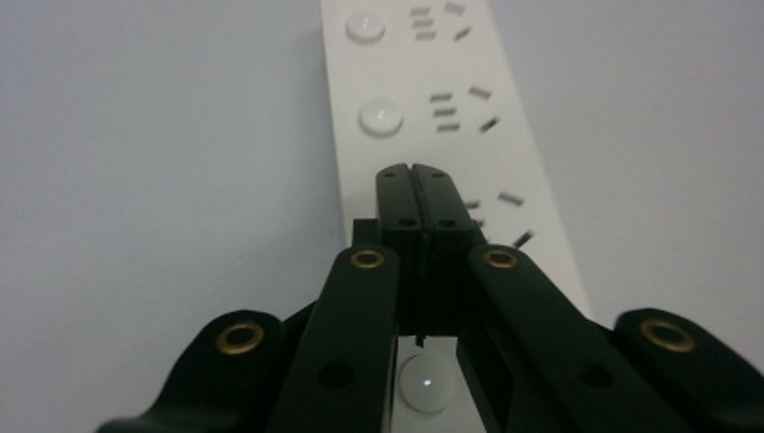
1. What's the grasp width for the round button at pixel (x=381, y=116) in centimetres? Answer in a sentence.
The physical width of the round button at pixel (x=381, y=116) comes out to 1.4cm.
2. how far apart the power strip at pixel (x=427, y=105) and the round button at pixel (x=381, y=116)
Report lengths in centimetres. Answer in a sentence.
The segment joining the power strip at pixel (x=427, y=105) and the round button at pixel (x=381, y=116) has a length of 1.8cm.
